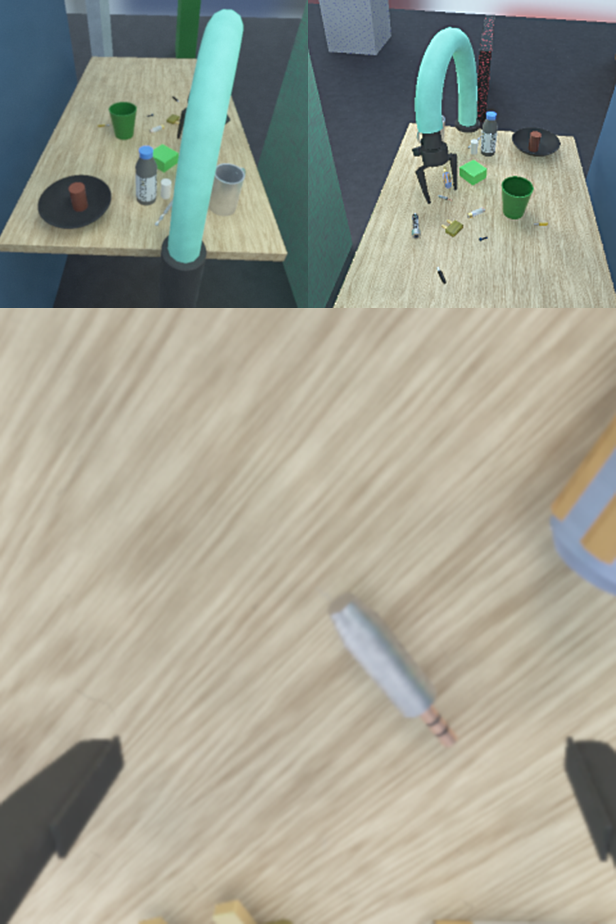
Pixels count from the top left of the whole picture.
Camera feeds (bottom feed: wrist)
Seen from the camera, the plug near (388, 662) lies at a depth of 126 millimetres.
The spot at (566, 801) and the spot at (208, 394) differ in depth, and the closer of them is the spot at (208, 394).
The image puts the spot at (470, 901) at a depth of 182 millimetres.
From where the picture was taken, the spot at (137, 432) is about 113 millimetres away.
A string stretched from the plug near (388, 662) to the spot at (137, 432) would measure 58 millimetres.
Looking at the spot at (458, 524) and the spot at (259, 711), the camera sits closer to the spot at (458, 524).
